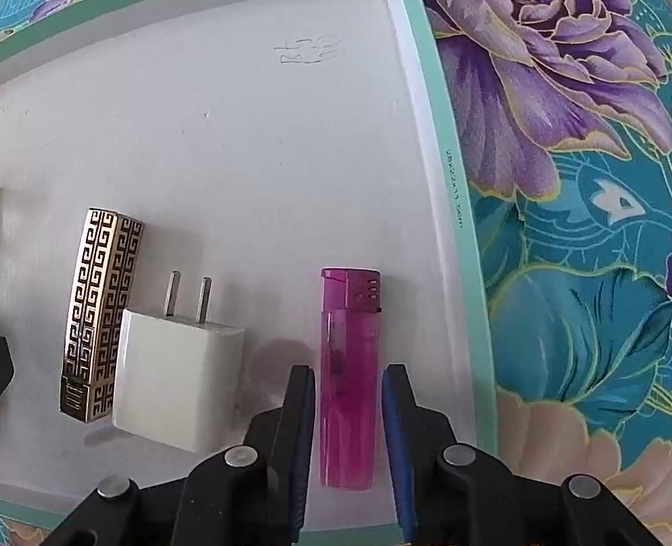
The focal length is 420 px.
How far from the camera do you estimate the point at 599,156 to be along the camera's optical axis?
15.0 cm

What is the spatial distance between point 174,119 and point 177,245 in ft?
0.179

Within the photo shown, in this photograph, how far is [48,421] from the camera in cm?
15.1

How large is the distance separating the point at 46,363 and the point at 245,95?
149mm

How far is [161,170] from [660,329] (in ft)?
0.752

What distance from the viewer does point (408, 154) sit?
156 mm

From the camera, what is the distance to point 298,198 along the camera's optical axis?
0.508 feet

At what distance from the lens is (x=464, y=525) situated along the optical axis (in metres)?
0.061

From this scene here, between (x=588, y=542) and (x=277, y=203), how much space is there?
0.468ft

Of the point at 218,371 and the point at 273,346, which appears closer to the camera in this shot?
the point at 218,371

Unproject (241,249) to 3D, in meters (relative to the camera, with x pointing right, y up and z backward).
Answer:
(-0.035, 0.009, -0.154)

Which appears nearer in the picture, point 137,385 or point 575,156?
point 137,385

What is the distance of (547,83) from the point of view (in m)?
0.154

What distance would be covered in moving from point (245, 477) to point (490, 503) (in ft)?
0.151

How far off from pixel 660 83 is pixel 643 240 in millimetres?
95

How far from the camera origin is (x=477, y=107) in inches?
6.10

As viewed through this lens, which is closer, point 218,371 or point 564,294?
point 218,371

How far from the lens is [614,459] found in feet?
0.463

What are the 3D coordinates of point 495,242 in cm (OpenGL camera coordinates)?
(6.1, 1.2, -15.1)

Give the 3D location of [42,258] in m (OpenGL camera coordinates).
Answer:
(-0.135, 0.007, -0.156)

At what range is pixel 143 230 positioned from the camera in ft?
0.507
